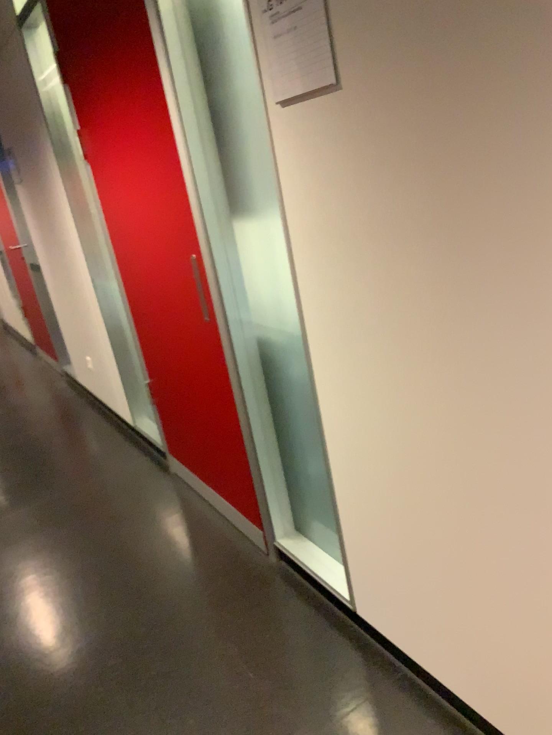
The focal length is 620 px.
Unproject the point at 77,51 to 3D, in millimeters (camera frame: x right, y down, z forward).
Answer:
(-712, -1114, 2227)

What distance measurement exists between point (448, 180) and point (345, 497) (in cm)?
91

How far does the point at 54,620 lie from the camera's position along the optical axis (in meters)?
2.17

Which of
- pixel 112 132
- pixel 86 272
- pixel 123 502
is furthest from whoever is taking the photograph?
pixel 86 272

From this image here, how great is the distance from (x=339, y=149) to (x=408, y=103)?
0.21m

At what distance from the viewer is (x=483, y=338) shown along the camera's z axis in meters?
1.05

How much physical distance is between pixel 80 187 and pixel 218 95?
4.79 feet

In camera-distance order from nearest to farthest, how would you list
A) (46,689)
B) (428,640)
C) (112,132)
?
(428,640) → (46,689) → (112,132)

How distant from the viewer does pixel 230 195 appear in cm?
186

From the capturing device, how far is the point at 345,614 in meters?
1.90

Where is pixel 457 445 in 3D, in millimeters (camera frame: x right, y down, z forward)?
(353, 166, 1193)

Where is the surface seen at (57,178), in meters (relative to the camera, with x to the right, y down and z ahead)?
(-1.12, -0.94, 3.19)

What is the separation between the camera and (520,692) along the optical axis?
49.8 inches

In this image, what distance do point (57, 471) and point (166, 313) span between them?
1.47 meters

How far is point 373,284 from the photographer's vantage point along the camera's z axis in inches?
49.1

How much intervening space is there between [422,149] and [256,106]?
71 centimetres

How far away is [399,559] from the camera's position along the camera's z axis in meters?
1.51

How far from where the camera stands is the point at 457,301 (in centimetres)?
107

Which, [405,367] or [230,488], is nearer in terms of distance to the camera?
[405,367]

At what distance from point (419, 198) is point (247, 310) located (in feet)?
3.19

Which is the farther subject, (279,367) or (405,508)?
(279,367)

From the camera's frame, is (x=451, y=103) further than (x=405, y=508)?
No

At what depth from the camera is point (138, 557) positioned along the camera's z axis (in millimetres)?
2432
